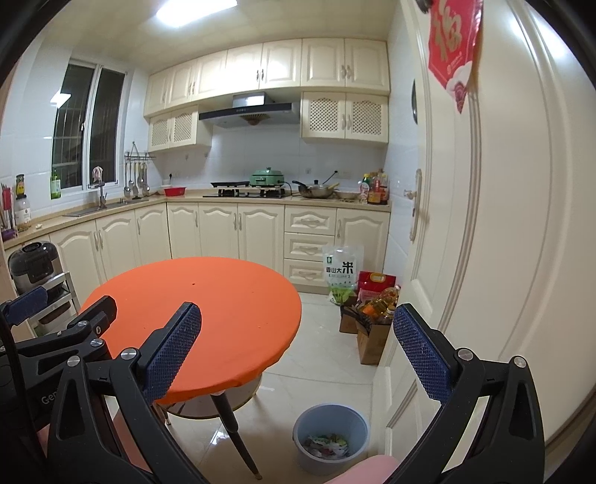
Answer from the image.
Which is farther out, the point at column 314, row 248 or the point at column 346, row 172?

The point at column 346, row 172.

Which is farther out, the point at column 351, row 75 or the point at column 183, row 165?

The point at column 183, row 165.

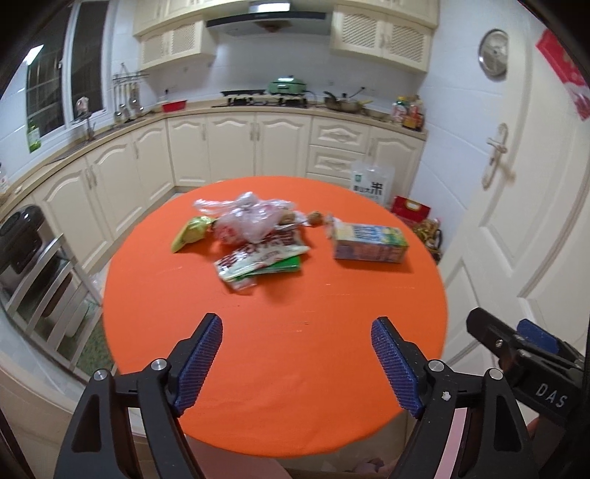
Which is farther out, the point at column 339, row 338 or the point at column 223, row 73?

The point at column 223, row 73.

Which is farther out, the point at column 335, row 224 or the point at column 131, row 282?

The point at column 335, row 224.

